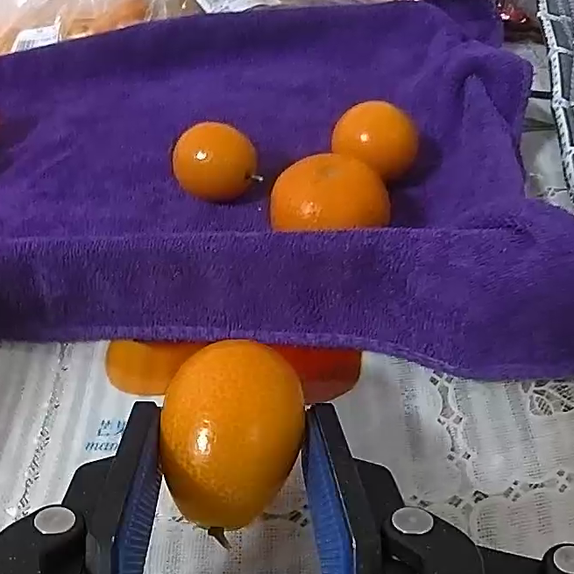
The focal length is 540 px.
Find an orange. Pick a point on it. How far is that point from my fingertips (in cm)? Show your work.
Where the fingertips would meet: pixel (236, 428), depth ≈ 12.9 cm
Orange: pixel (234, 402), depth ≈ 10.6 cm
Ahead = object depth - fingertip depth = 10.6 - 12.9 = -2.3 cm
Right of the fingertips ≈ -0.1 cm
Down from the fingertips ≈ -1.2 cm
Distance = sqrt(ahead^2 + right^2 + down^2) = sqrt((-2.3)^2 + (-0.1)^2 + (-1.2)^2) = 2.6 cm
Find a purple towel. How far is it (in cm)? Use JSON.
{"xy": [487, 307], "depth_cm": 12.8}
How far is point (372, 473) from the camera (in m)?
0.09
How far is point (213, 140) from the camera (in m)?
0.20
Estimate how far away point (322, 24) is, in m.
0.29
